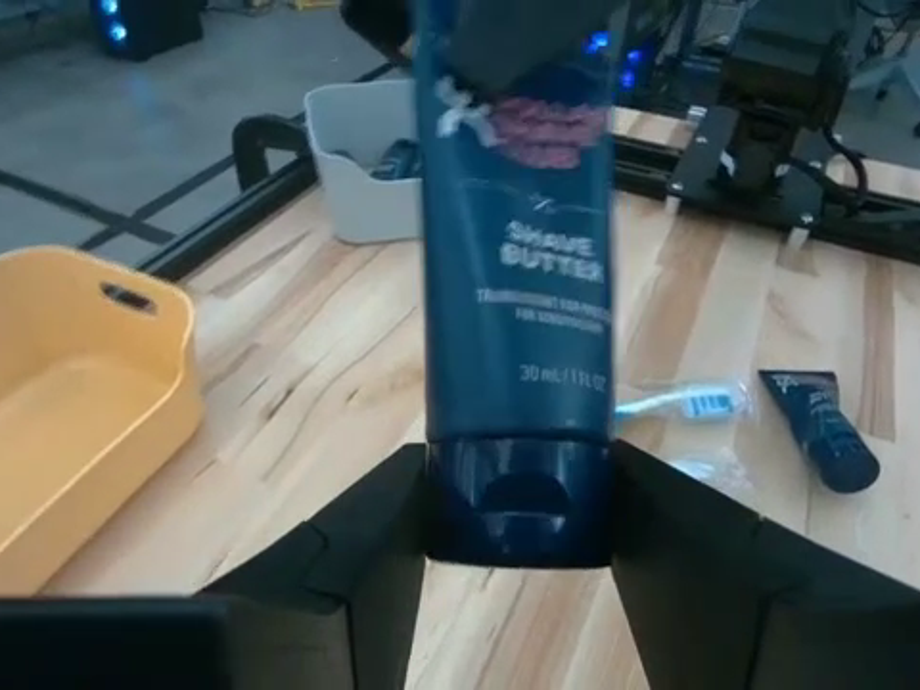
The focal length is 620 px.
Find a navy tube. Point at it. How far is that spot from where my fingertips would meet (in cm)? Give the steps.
Where the fingertips would meet: pixel (519, 460), depth ≈ 11.0 cm
Navy tube: pixel (516, 150), depth ≈ 9.8 cm
Ahead = object depth - fingertip depth = 9.8 - 11.0 = -1.2 cm
Right of the fingertips ≈ -0.1 cm
Down from the fingertips ≈ -5.1 cm
Total distance = √(ahead² + right² + down²) = √((-1.2)² + (-0.1)² + (-5.1)²) = 5.2 cm
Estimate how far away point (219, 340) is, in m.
0.423
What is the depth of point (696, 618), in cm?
7.1
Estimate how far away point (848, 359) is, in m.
0.421
